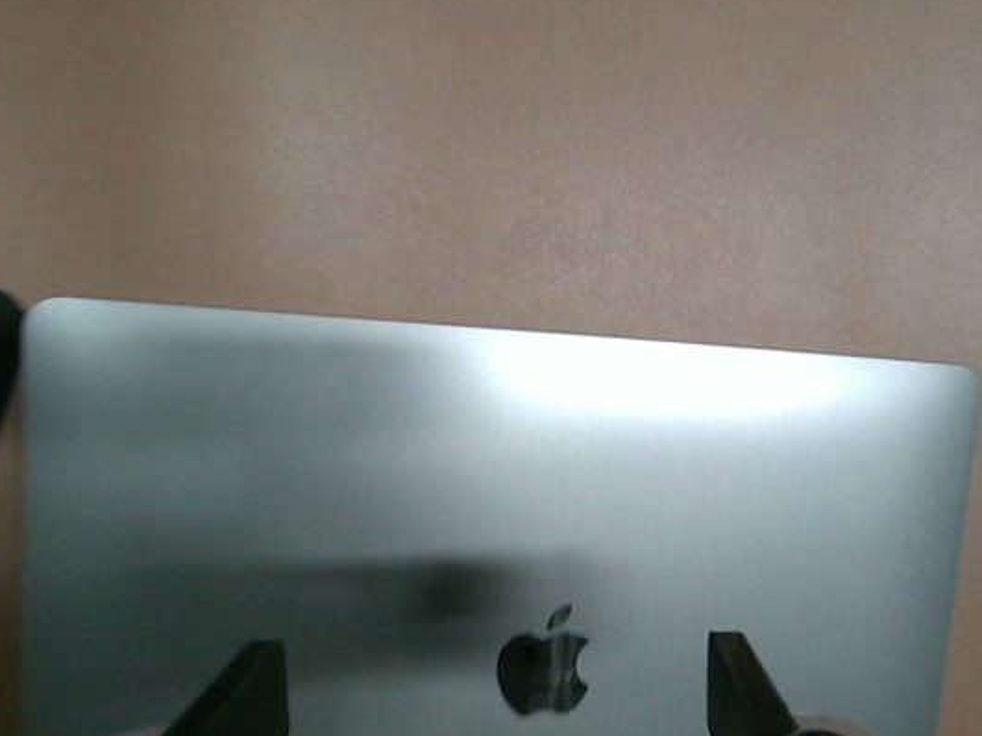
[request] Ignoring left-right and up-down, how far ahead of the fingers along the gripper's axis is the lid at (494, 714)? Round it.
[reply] 0.06 meters ahead.
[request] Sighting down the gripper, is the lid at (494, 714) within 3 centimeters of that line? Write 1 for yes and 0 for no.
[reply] 0
